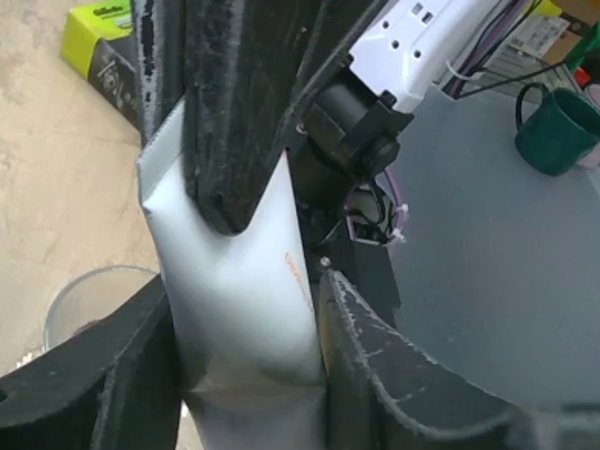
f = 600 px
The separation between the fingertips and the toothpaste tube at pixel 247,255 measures 5.3 cm.
